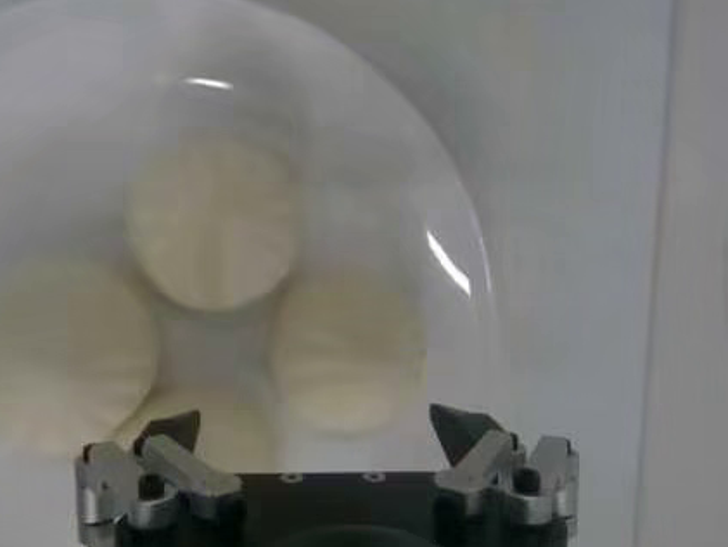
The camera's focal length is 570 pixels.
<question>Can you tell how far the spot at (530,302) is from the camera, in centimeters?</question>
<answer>Around 35.6 centimeters</answer>
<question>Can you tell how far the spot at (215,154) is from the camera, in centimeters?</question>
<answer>Around 25.6 centimeters</answer>
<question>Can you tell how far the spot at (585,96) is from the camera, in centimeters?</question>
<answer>Around 37.5 centimeters</answer>
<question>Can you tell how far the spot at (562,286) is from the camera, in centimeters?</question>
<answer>Around 36.8 centimeters</answer>
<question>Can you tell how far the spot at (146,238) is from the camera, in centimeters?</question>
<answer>Around 23.8 centimeters</answer>
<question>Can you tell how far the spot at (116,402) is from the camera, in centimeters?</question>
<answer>Around 21.1 centimeters</answer>
